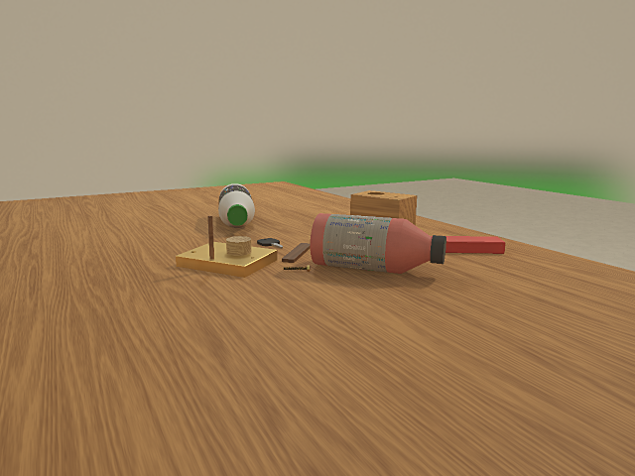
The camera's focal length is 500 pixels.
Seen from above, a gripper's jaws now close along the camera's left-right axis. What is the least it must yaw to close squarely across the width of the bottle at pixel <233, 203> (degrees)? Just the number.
11

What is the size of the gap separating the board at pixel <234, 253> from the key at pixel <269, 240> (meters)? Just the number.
0.048

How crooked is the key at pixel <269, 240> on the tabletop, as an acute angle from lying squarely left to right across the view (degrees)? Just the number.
55

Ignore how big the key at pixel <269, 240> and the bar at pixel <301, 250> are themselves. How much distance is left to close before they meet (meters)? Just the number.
0.019

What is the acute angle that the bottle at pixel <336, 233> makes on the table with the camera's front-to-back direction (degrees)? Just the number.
71

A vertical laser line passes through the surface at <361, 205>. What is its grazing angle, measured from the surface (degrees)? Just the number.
0

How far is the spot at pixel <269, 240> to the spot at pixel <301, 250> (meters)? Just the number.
0.070

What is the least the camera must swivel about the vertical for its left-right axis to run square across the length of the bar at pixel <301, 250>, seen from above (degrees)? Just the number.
15

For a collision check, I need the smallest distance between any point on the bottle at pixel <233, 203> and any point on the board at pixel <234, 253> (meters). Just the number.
0.093

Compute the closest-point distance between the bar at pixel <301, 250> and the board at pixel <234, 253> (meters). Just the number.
0.007

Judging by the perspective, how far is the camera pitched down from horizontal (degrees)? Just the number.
14

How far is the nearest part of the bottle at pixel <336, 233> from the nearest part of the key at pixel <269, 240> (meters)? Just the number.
0.070

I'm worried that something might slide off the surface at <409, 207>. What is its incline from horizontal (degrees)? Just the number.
90

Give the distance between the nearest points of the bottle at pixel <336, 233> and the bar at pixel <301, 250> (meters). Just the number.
0.028

